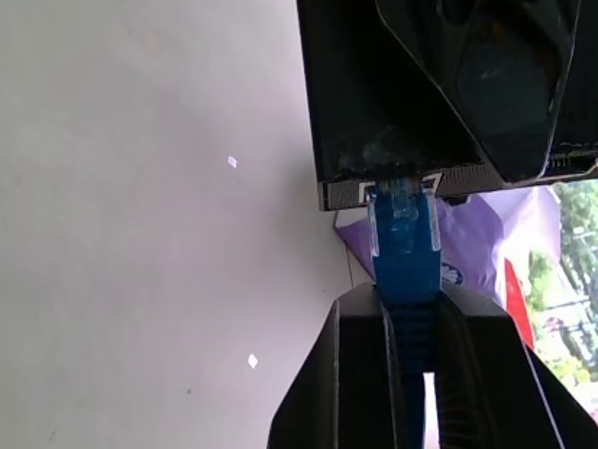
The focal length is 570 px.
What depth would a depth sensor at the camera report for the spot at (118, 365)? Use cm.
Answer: 19.6 centimetres
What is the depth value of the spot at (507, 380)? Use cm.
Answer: 6.6 centimetres
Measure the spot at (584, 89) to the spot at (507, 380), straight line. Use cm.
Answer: 5.0 centimetres
